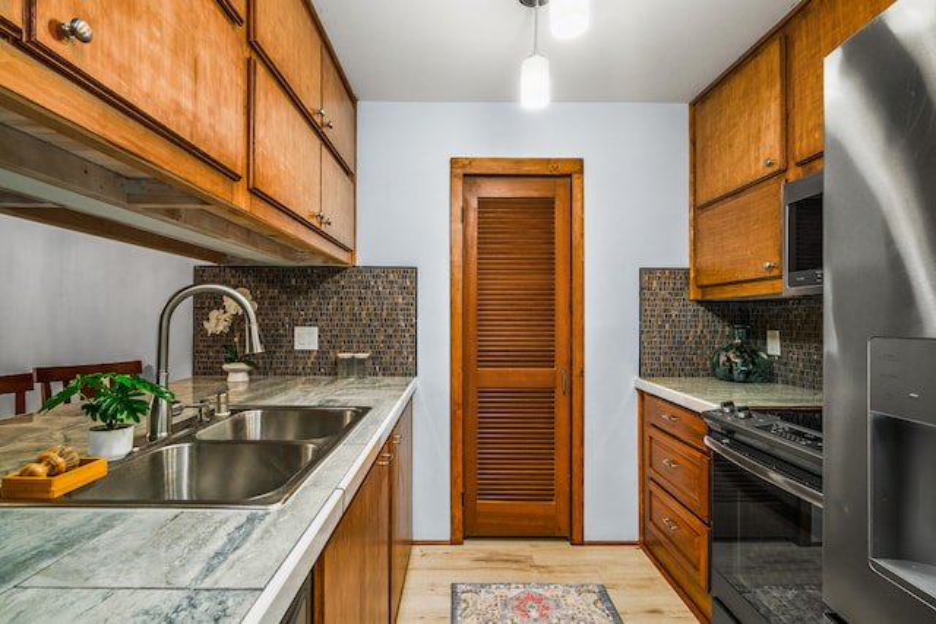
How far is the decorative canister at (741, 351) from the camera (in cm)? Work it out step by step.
Edge pixels: (712, 362), (772, 362)
Actual span ≈ 30.2 cm
Span in pixels = 772 - 712 = 60 px
Focal length ≈ 500 px
Distance from the camera = focal length · actual span / span in pixels = 500 · 30.2 / 60 = 251.7 cm
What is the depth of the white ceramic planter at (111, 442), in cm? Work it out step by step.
Edge pixels: (87, 442), (133, 442)
Actual span ≈ 9.7 cm
Span in pixels = 133 - 87 = 46 px
Distance from the camera = focal length · actual span / span in pixels = 500 · 9.7 / 46 = 105.4 cm
